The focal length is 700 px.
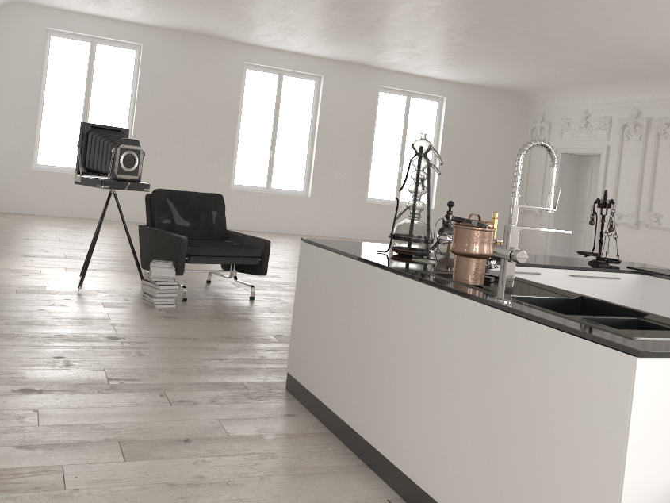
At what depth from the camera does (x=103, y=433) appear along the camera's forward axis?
3221 mm

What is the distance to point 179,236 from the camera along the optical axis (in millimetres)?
6299

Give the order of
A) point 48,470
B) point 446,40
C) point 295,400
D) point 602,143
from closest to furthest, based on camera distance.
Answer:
point 48,470
point 295,400
point 446,40
point 602,143

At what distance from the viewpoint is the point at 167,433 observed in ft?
10.9

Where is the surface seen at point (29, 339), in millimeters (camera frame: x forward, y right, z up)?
(4596, -1977, -563)

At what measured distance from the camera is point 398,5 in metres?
9.74

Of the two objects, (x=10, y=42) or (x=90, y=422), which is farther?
(x=10, y=42)

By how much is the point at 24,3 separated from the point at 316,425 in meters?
11.6

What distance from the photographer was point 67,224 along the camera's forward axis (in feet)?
38.9

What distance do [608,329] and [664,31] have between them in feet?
29.6

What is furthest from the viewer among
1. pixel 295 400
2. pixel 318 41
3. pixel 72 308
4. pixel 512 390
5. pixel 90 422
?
pixel 318 41

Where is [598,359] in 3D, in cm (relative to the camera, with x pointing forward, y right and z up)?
(200, 73, -30)

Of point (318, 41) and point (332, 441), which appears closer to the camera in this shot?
point (332, 441)

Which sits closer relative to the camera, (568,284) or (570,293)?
(570,293)

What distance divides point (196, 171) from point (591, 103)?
28.0ft

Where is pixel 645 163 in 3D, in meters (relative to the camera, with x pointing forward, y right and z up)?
(13.64, 6.05, 1.71)

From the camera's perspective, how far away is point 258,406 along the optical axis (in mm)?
3823

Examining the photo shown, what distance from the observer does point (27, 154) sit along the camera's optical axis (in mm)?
12686

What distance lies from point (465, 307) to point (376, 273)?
0.71 m

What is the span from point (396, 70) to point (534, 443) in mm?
13845

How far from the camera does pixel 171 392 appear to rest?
389cm

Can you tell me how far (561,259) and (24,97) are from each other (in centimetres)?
1103

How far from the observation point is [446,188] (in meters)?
16.4
